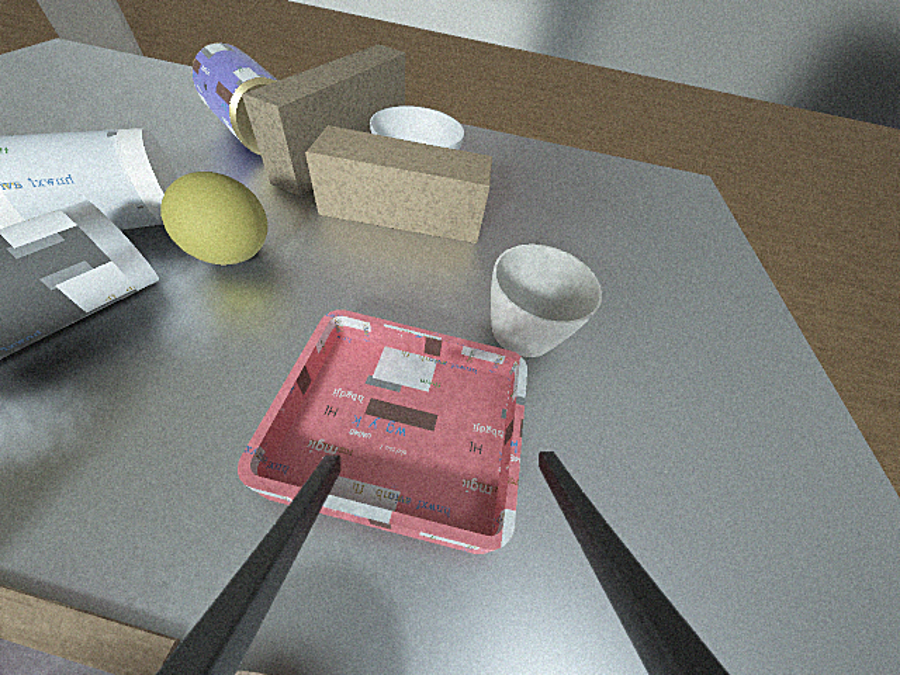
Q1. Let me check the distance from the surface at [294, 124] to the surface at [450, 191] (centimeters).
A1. 15 centimetres

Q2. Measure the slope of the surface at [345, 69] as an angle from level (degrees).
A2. 1 deg

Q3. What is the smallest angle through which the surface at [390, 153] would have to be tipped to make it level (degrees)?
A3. 0 deg

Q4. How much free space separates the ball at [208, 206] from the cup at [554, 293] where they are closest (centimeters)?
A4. 18 centimetres

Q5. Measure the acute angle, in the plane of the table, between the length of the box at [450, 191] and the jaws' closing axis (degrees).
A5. 8 deg

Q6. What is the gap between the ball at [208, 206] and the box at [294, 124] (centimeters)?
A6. 6 centimetres

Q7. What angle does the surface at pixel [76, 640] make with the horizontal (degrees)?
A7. 0 deg

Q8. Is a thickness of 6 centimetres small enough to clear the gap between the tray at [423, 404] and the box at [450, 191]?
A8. yep

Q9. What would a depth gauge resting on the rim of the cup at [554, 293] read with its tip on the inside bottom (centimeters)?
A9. 5 centimetres

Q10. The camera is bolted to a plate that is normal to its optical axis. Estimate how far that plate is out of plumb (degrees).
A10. 53 deg

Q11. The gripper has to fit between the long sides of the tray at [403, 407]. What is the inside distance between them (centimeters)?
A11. 10 centimetres

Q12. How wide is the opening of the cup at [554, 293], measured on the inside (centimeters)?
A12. 7 centimetres

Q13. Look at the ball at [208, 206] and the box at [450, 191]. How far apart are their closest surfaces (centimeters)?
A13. 5 centimetres

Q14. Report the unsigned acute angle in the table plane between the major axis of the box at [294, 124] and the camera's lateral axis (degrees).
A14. 65 deg

